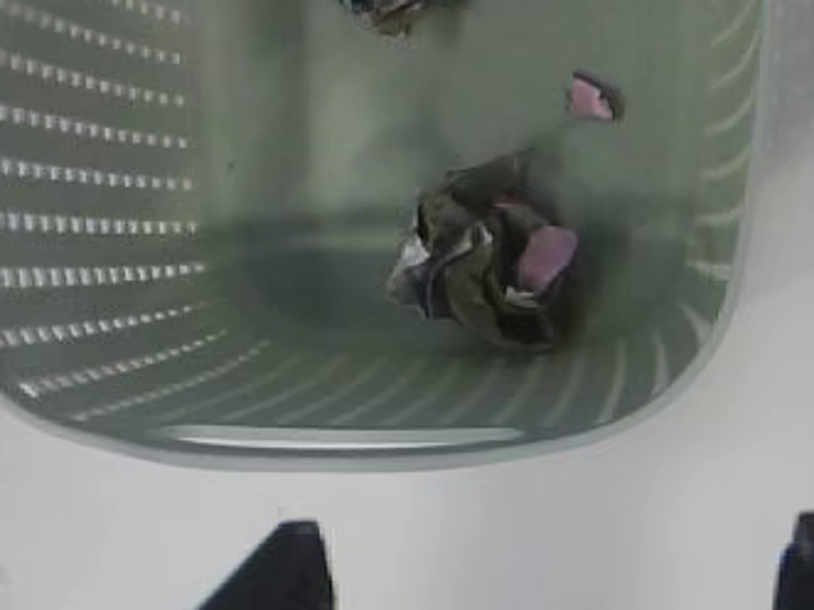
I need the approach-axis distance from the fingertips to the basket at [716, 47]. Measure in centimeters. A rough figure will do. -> About 18 cm
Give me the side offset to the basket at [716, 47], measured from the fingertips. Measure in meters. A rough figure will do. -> Right: 0.04 m
